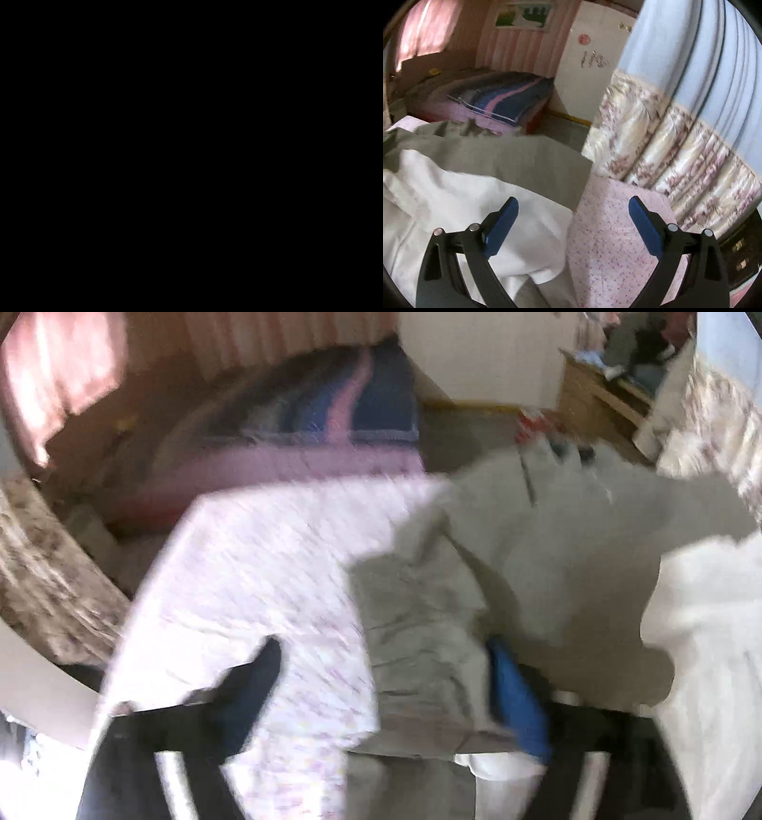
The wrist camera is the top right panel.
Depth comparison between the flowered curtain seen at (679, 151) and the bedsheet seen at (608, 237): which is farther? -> the flowered curtain
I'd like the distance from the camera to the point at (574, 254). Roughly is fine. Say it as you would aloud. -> one hundred seventy-five millimetres
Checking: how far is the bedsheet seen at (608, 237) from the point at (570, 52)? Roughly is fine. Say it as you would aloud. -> two thousand three hundred seventy-nine millimetres
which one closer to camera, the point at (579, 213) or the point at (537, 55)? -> the point at (579, 213)
